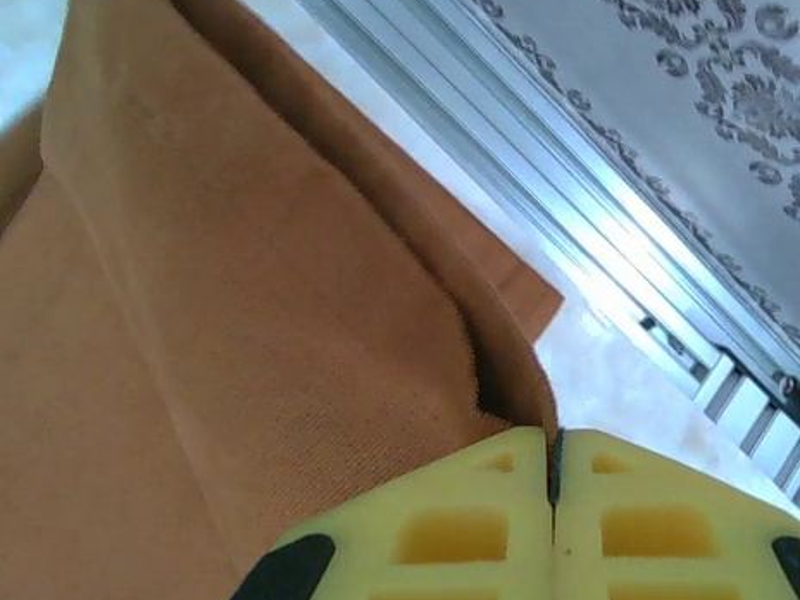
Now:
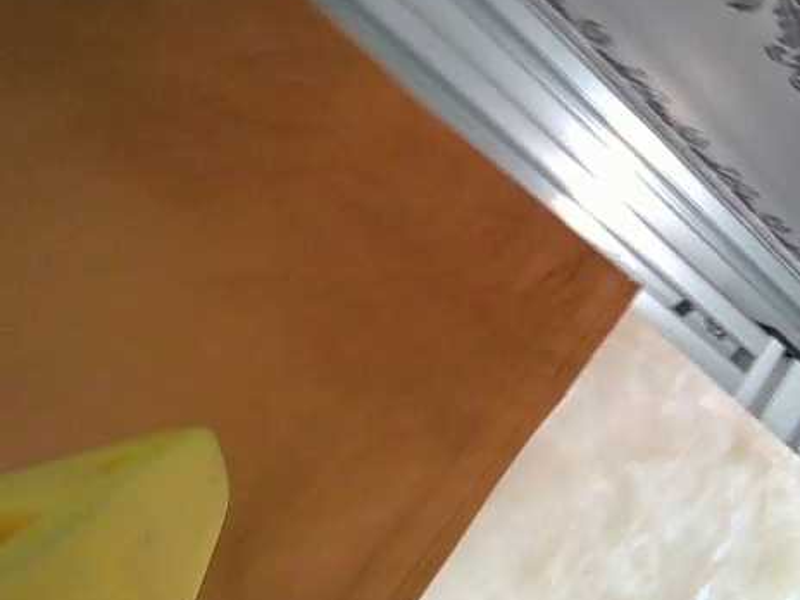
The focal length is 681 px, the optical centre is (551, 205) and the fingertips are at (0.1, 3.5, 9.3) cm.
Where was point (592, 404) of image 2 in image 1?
[566, 383]
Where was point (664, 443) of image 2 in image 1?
[626, 425]
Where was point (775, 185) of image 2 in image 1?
[722, 225]
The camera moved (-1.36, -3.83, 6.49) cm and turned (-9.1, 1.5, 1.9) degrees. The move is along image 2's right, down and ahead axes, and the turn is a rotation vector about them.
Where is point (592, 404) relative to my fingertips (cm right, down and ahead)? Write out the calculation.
Match in image 1: (566, 383)
Lens distortion: small
Without the rotation = (566, 383) rotated by (9.1, -1.5, -1.9) degrees = (552, 271)
Disparity in y = 271 - 404 = -133 px
Pixels from centre = 271 - 205 = 66 px
Depth = (focal length * move down - pixels from centre * move ahead) / disparity = (681 * (-3.83) - 66 * 6.49) / (-133) = (-2608.23 - 428.34) / (-133) = -3036.57 / (-133) = 22.8 cm
Right of the camera = (x - centre x) * depth / focal length = (592 - 551) * 22.8 / 681 = 1.4 cm
Down from the camera = (y - centre y) * depth / focal length = (404 - 205) * 22.8 / 681 = 6.7 cm
From the fingertips = (right, down, depth) - fingertips = (1.4, 6.7, 22.8) - (0.1, 3.5, 9.3) = (1.3, 3.2, 13.5) cm
Between the fingers? no
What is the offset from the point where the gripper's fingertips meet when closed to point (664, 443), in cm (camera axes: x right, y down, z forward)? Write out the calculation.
Match in image 1: (626, 425)
Lens distortion: small
Without the rotation = (626, 425) rotated by (9.1, -1.5, -1.9) degrees = (611, 308)
Disparity in y = 308 - 443 = -135 px
Pixels from centre = 308 - 205 = 103 px
Depth = (focal length * move down - pixels from centre * move ahead) / disparity = (681 * (-3.83) - 103 * 6.49) / (-135) = (-2608.23 - 668.47) / (-135) = -3276.7 / (-135) = 24.3 cm
Right of the camera = (x - centre x) * depth / focal length = (664 - 551) * 24.3 / 681 = 4.0 cm
Down from the camera = (y - centre y) * depth / focal length = (443 - 205) * 24.3 / 681 = 8.5 cm
From the fingertips = (right, down, depth) - fingertips = (4.0, 8.5, 24.3) - (0.1, 3.5, 9.3) = (3.9, 5.0, 15.0) cm
Between the fingers? no
